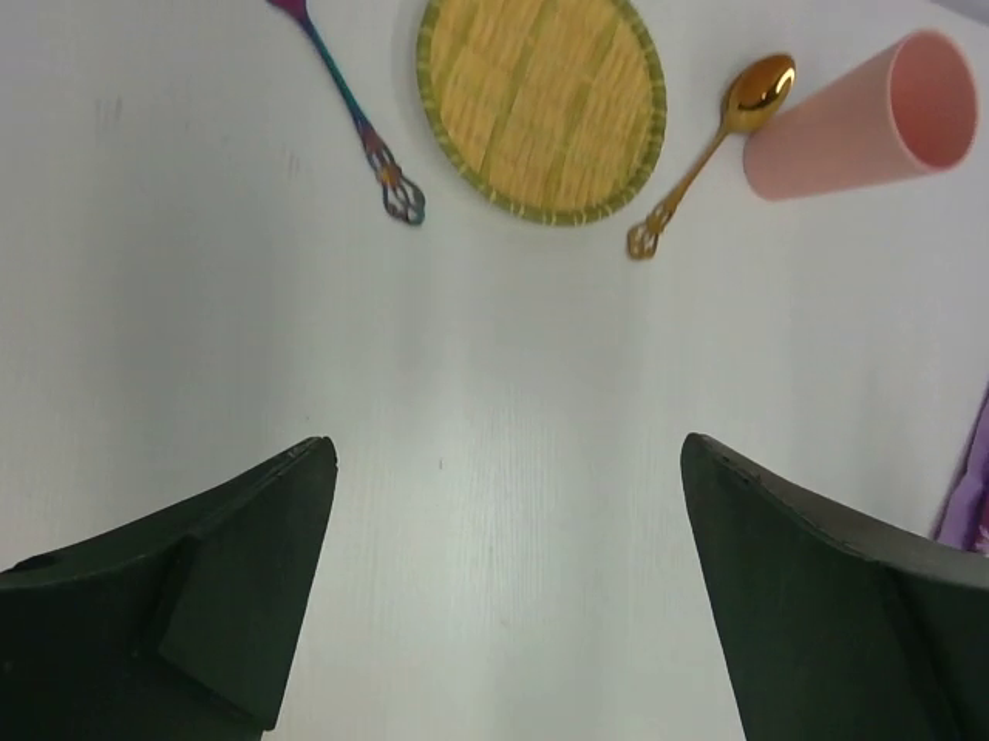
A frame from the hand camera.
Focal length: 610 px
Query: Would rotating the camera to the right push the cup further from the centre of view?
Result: no
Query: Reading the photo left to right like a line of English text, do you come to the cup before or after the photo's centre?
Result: after
